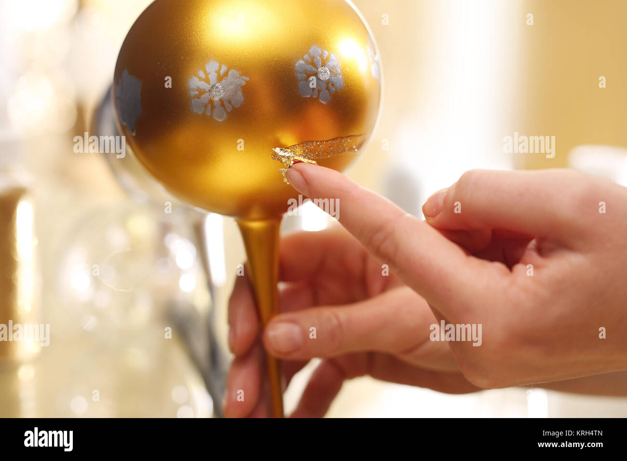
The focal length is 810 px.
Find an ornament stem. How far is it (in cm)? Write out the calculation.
Position in the image: (265, 288)
Opposite edges: (257, 221), (278, 416)
Apparent size = sqrt((278 - 257)^2 + (416 - 221)^2) = 196 px
True size ≈ 7.0 cm
Distance = focal length * true size / apparent size = 810 * 7.0 / 196 = 28.9 cm
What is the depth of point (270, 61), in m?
0.230
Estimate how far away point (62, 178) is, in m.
0.361
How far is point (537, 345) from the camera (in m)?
0.220
